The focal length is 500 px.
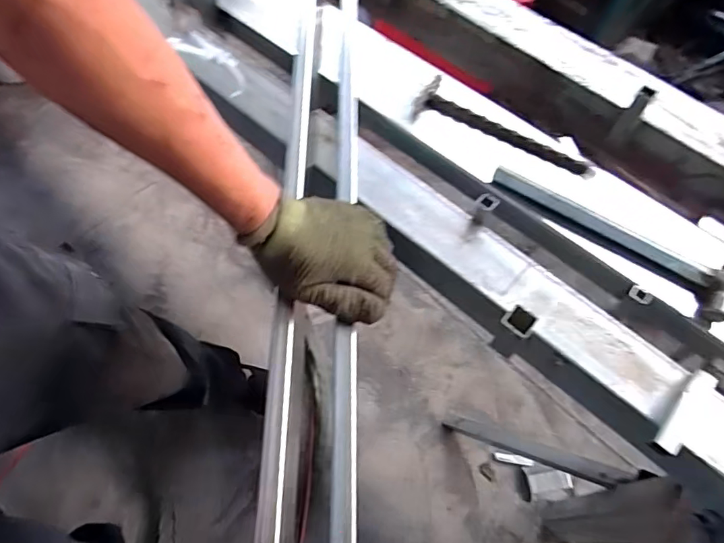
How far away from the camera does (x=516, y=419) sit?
1237mm

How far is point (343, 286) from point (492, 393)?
3.053ft

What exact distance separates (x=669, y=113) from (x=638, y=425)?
0.450 m

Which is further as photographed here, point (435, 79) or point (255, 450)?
point (255, 450)

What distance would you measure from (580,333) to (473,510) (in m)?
0.749

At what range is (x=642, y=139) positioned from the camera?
2.393 feet

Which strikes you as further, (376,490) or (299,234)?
(376,490)

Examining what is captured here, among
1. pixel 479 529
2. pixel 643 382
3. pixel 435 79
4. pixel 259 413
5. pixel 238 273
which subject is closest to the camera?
pixel 643 382

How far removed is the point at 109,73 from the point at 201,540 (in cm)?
108.6

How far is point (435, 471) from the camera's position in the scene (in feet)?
3.860

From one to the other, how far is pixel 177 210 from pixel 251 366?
572 mm

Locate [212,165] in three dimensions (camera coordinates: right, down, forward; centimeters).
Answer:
(-12.0, -8.6, 39.9)

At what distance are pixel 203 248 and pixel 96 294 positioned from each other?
0.811 m

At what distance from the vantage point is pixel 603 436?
3.982 feet

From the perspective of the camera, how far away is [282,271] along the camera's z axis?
0.448 meters

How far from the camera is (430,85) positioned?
0.804 metres

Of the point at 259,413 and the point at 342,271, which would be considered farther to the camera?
the point at 259,413

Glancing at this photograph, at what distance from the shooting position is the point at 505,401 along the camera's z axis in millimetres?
1259

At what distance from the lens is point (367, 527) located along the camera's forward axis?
3.657 ft

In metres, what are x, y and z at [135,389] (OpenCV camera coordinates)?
(-0.339, 0.177, 0.743)

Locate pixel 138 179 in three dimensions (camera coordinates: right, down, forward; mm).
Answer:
(-710, -292, 1575)

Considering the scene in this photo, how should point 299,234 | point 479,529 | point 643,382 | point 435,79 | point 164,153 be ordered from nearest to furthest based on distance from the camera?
1. point 164,153
2. point 299,234
3. point 643,382
4. point 435,79
5. point 479,529

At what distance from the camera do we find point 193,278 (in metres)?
1.412
